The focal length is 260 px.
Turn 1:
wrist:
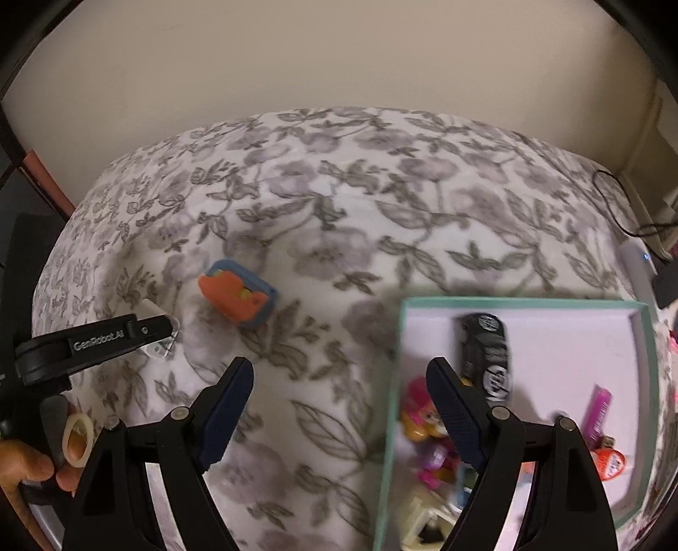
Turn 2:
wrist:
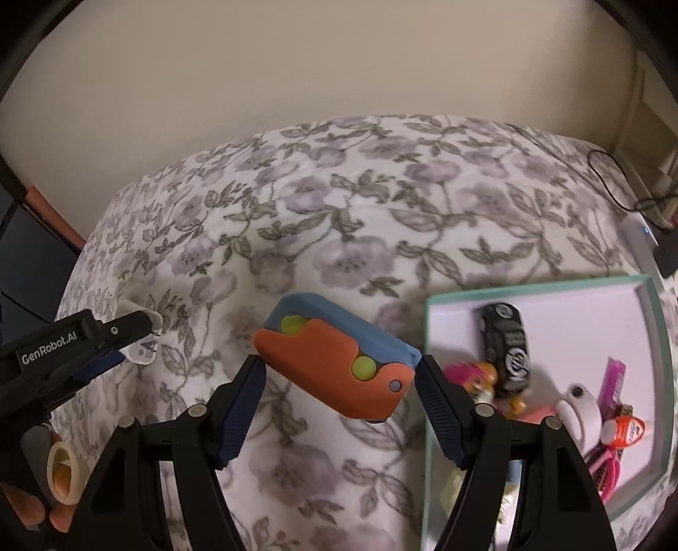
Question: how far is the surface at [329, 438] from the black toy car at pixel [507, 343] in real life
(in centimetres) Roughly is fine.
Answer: 15

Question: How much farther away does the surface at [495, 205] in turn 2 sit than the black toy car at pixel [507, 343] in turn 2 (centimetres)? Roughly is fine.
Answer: 8

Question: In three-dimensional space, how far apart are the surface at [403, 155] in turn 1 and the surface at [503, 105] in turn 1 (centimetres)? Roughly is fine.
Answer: 24

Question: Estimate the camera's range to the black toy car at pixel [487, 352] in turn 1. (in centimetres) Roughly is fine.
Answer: 14

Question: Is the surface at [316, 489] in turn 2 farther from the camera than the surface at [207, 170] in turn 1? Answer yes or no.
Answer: no

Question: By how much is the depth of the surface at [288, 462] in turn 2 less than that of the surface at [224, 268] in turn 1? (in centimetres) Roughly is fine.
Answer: 4

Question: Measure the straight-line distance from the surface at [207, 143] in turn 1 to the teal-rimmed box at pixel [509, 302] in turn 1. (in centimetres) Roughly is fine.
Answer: 49

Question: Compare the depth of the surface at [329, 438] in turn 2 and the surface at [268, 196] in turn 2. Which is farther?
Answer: surface at [268, 196] in turn 2

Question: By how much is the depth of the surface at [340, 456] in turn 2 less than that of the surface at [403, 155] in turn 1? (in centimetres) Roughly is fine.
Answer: 10

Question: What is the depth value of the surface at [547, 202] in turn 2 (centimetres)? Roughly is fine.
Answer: 22

